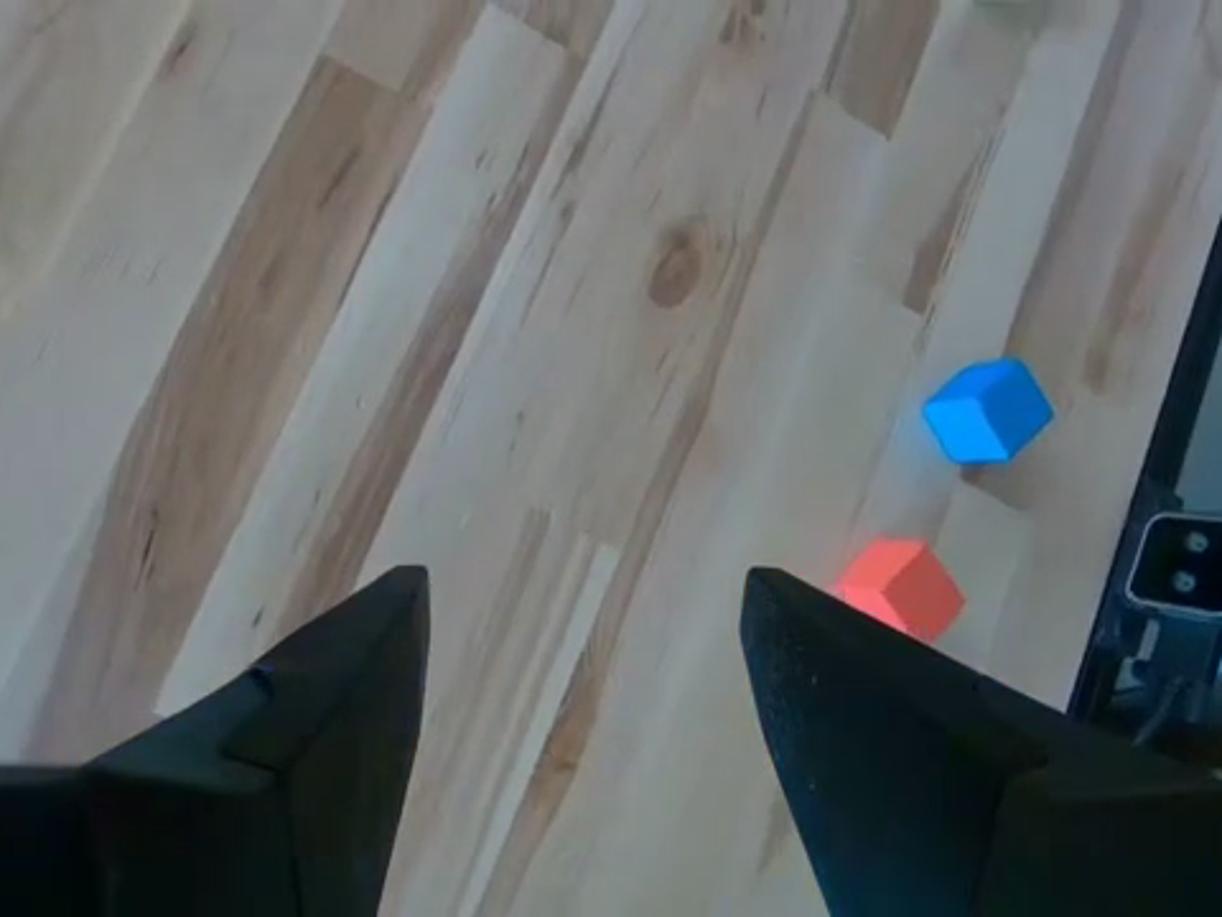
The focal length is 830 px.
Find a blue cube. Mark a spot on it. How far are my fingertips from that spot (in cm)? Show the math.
Where the fingertips would meet: at (602, 610), depth ≈ 11.0 cm
Blue cube: at (986, 411), depth ≈ 32.0 cm
Ahead = object depth - fingertip depth = 32.0 - 11.0 = 21.0 cm
Right of the fingertips ≈ 17.0 cm
Down from the fingertips ≈ -4.1 cm
Straight-line distance = √(ahead² + right² + down²) = √(21.0² + 17.0² + (-4.1)²) = 27.3 cm
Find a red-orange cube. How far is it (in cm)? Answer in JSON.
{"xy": [894, 584], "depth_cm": 30.8}
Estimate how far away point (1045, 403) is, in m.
0.33
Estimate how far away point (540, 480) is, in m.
0.30
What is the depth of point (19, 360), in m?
0.26
